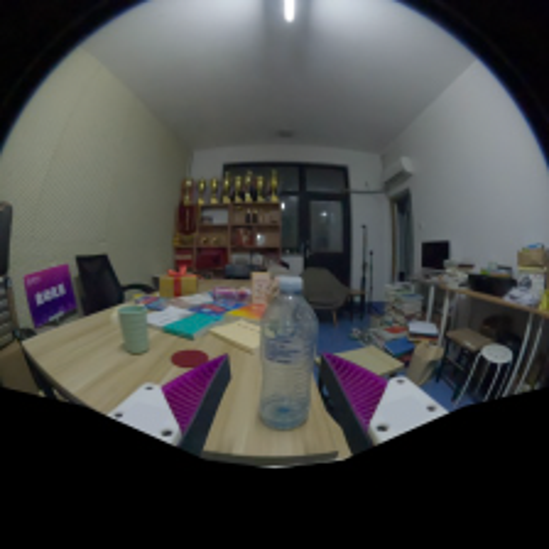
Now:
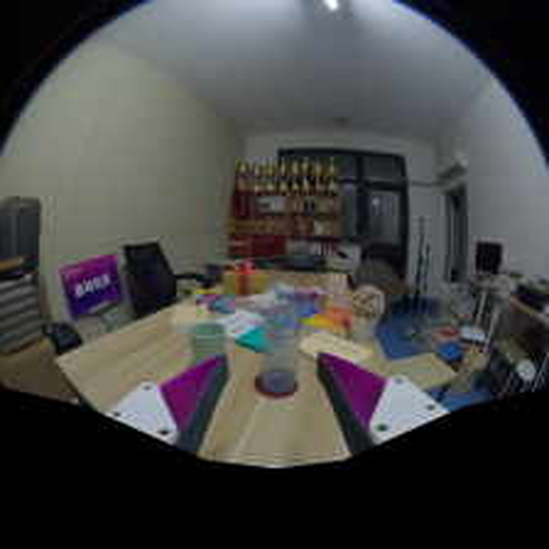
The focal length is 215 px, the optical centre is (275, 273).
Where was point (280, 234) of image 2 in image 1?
[223, 246]
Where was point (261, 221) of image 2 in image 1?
[204, 235]
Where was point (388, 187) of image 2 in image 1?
[330, 197]
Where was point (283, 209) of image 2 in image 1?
[226, 222]
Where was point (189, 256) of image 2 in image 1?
[136, 269]
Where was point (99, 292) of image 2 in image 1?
[55, 302]
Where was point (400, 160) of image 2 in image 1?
[344, 170]
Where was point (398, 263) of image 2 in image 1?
[341, 269]
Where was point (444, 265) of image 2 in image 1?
[391, 269]
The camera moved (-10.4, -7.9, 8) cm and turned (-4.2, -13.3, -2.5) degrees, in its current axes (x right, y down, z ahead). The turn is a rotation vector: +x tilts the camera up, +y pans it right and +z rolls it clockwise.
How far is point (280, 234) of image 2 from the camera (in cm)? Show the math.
Same point in image 1: (223, 246)
Lens distortion: small
Corrected for the turn = (223, 246) rotated by (4.2, 13.3, 2.5) degrees = (275, 230)
Parallax in x = 275 - 280 = -5 px, too small to triangulate
Estimated depth ≈ 345.4 cm
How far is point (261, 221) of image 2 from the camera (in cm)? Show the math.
Same point in image 1: (204, 235)
Lens distortion: small
Corrected for the turn = (204, 235) rotated by (4.2, 13.3, 2.5) degrees = (258, 219)
Parallax in x = 258 - 261 = -3 px, too small to triangulate
Estimated depth ≈ 356.2 cm
